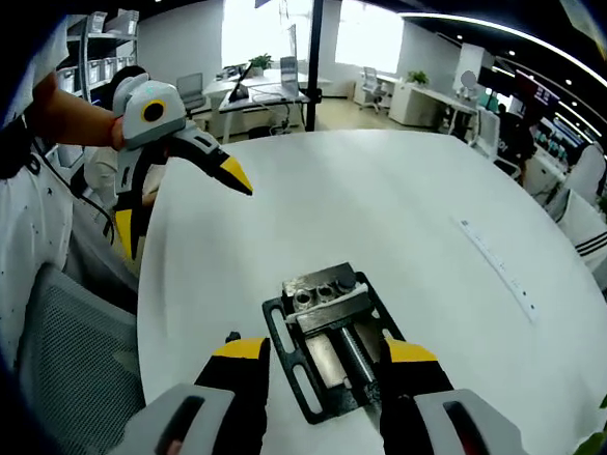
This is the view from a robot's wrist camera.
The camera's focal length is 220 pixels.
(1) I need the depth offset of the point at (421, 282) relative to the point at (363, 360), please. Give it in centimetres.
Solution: ~9.6 cm
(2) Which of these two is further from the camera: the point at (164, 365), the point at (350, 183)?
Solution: the point at (350, 183)
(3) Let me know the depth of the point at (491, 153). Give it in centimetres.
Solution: ~132.1 cm
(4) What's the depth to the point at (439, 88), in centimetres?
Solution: ~396.0 cm
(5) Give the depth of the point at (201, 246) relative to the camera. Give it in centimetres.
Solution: ~31.1 cm
